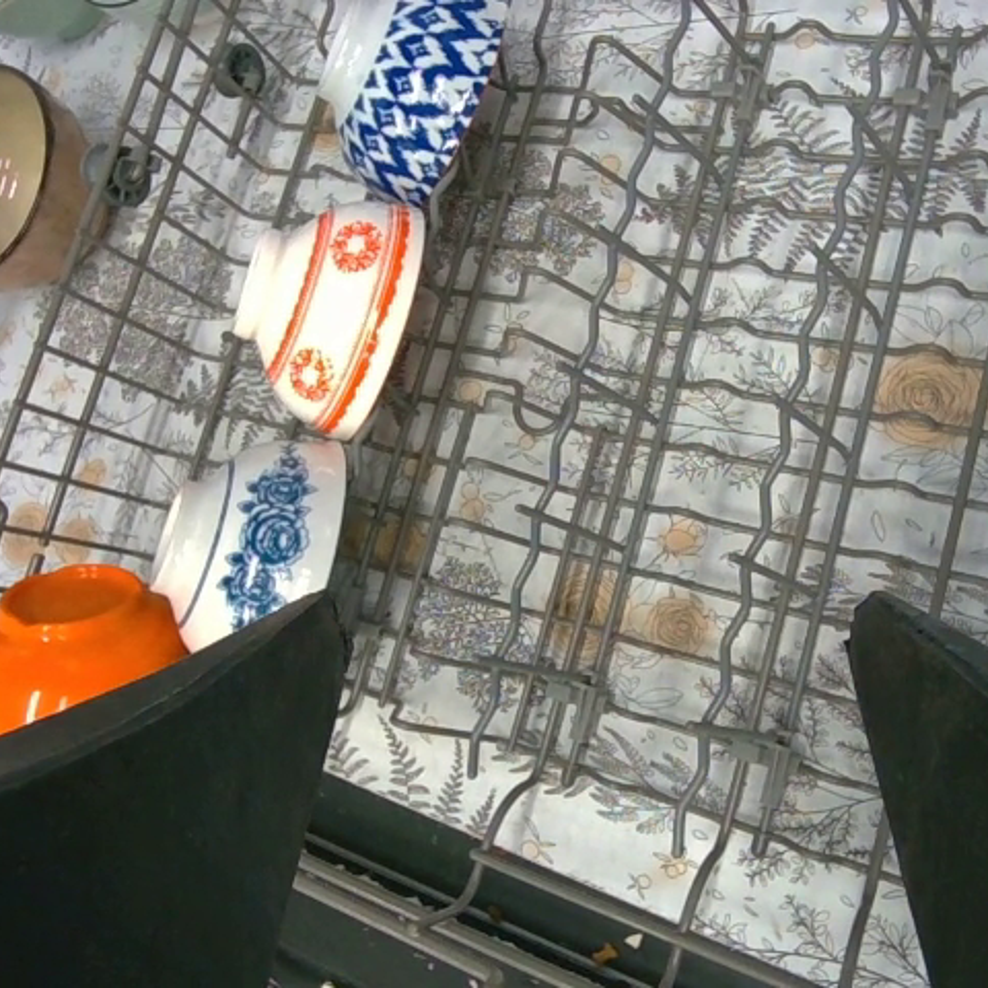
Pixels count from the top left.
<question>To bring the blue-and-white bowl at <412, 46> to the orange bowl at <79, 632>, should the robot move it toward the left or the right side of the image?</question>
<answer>left</answer>
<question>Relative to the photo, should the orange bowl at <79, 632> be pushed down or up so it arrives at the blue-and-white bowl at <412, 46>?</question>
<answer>up</answer>
